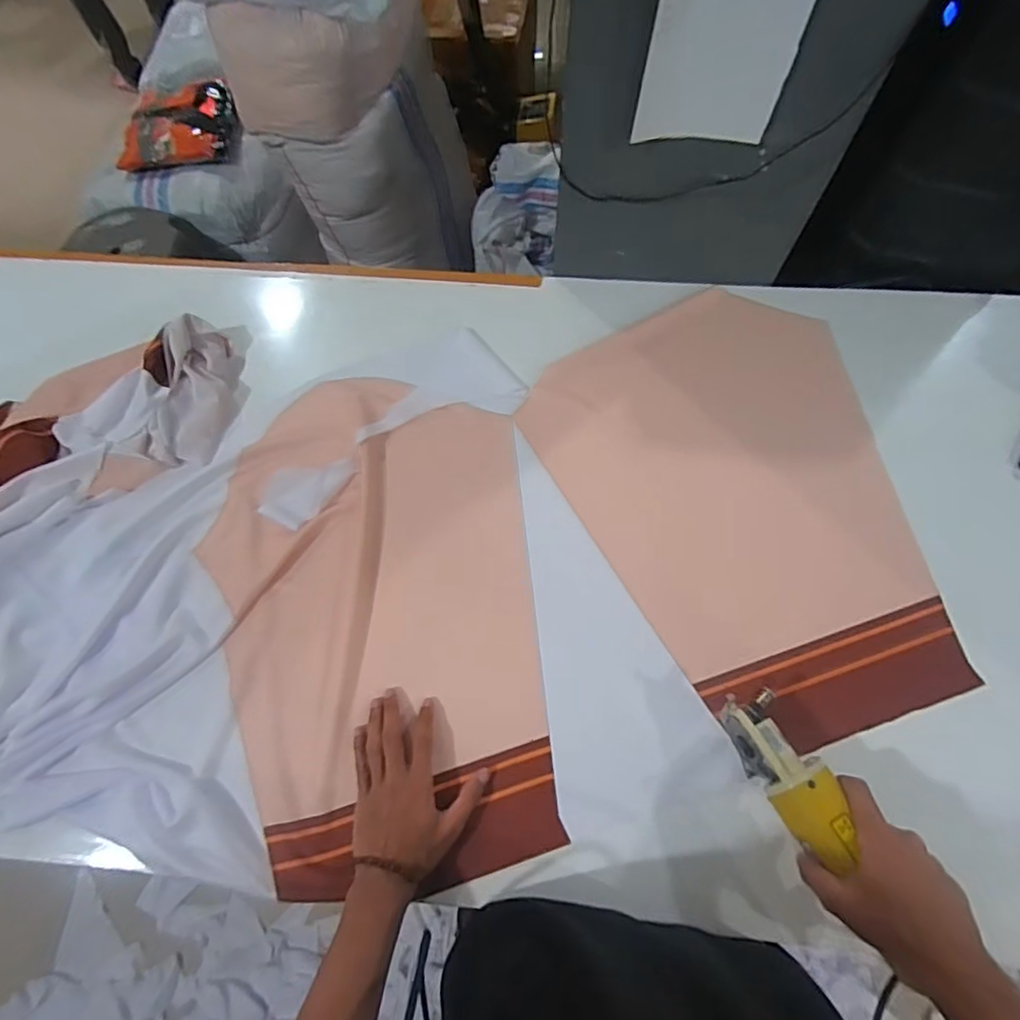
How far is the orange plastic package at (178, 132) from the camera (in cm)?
142.2
